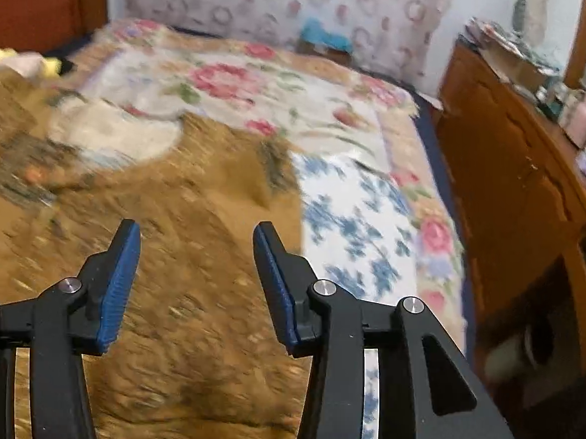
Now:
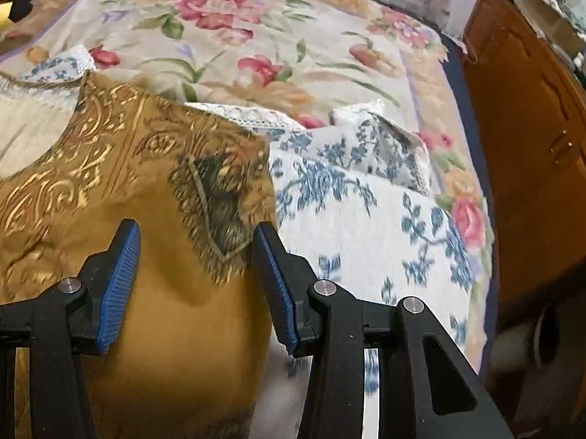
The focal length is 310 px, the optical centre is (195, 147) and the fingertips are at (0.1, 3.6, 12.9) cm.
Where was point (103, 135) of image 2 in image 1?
[205, 143]
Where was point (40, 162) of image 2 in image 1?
[168, 156]
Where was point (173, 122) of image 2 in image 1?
[242, 140]
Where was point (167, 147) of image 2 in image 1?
[241, 151]
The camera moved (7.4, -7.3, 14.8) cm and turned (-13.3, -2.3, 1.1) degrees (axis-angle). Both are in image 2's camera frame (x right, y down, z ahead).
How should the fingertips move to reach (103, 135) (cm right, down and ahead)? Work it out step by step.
Match in image 1: (205, 143)
Lens distortion: small
Corrected for the turn = (205, 143) rotated by (13.3, 2.3, -1.1) degrees = (217, 69)
Parallax in x = 217 - 103 = 114 px
Pixels from centre = 217 - 195 = 22 px
Depth = (focal length * move right - pixels from centre * move ahead) / parallax = (310 * 7.4 - 22 * 14.8) / 114 = (2294 - 325.6) / 114 = 1968.4 / 114 = 17.3 cm
Right of the camera ≈ -5.3 cm
Down from the camera ≈ -0.7 cm
From the fingertips = (right, down, depth) - fingertips = (-5.3, -0.7, 17.3) - (0.1, 3.6, 12.9) = (-5.4, -4.3, 4.4) cm
Between the fingers? no
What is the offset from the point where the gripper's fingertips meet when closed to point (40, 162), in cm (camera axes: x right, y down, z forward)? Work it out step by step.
Match in image 1: (168, 156)
Lens distortion: too large to triangulate
Estimated depth ≈ 16.2 cm
Right of the camera ≈ -8.9 cm
Down from the camera ≈ 0.9 cm
From the fingertips = (right, down, depth) - fingertips = (-8.9, 0.9, 16.2) - (0.1, 3.6, 12.9) = (-9.0, -2.7, 3.3) cm
Between the fingers? no
